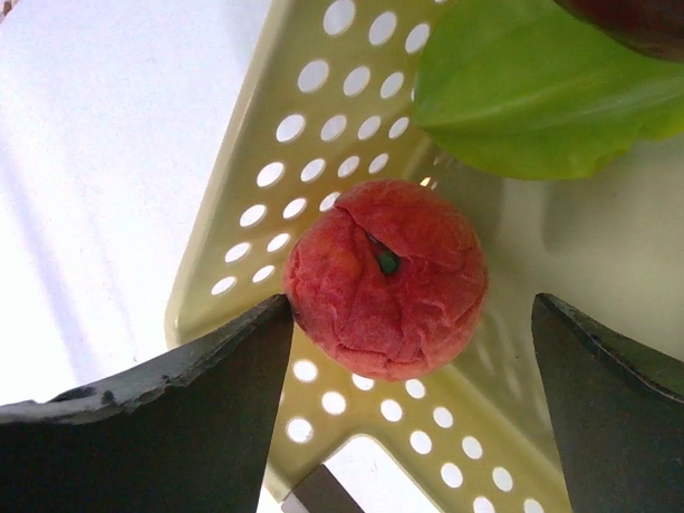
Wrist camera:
Q: What's the fingertip-to-target distance if the target is the pale yellow basket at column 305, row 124, in cm? A rough figure will do. Don't use digits.
A: six centimetres
Q: The red wrinkled fruit within 5 centimetres of the fingers' ends?
A: yes
